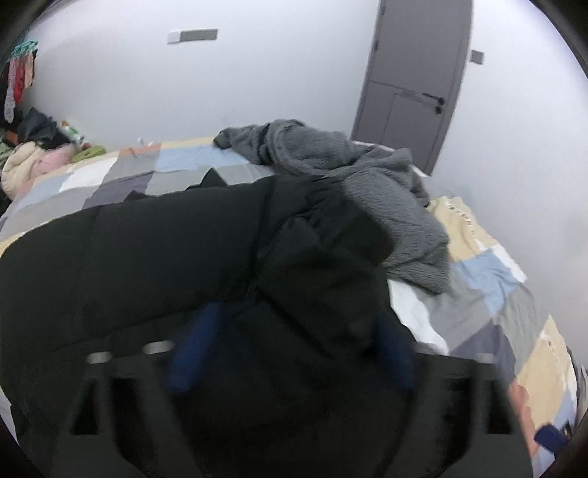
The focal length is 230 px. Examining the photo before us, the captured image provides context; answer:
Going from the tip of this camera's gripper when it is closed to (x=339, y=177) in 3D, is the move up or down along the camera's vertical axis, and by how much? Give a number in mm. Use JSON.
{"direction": "up", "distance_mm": 164}

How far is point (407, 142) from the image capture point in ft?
4.256

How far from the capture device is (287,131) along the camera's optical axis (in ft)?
1.680

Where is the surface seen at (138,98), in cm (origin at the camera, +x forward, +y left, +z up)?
(103.7, 104.1, 97.8)

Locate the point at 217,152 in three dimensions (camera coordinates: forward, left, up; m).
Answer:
(0.614, 0.220, 0.269)

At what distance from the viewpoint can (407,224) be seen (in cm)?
33.6

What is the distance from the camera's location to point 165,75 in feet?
3.343

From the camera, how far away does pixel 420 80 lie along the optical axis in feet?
3.314

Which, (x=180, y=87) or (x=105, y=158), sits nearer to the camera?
(x=105, y=158)

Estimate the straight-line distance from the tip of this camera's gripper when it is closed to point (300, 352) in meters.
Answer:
0.047

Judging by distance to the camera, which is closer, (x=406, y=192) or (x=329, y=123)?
(x=406, y=192)

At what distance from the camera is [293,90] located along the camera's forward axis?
1.422 metres

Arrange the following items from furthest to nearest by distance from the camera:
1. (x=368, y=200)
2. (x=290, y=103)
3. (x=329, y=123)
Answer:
(x=329, y=123), (x=290, y=103), (x=368, y=200)

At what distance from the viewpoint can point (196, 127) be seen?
137.3cm

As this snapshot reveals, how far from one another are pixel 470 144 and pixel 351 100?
3.642ft

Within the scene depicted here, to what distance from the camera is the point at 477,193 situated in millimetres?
890

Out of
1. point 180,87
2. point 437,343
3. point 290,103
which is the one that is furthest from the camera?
point 290,103

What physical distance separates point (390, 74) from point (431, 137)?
0.633m

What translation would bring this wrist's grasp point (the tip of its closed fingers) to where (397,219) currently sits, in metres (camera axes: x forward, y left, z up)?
(0.209, -0.173, 0.072)

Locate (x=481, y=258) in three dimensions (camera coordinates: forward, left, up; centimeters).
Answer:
(43.7, -50.2, -4.3)

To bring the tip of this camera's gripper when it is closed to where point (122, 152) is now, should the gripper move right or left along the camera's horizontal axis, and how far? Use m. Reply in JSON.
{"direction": "left", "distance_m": 0.585}

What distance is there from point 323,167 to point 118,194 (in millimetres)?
498

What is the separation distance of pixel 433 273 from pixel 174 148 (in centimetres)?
76.8

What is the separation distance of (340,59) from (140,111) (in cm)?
153.6

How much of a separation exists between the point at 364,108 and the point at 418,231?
175.2 cm

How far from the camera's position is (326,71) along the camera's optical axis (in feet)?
4.484
